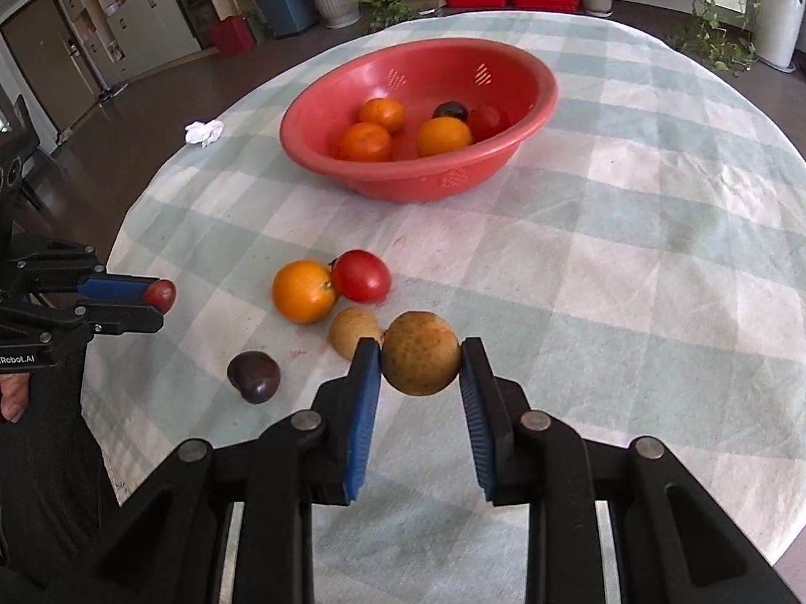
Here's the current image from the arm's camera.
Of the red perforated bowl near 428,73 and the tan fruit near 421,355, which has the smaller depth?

the tan fruit

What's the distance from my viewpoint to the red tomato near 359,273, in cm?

roughly 20.0 cm

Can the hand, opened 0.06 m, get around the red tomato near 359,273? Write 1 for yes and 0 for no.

1

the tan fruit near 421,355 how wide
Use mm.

roughly 23 mm

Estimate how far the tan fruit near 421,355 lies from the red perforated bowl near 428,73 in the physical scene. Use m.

roughly 0.282 m

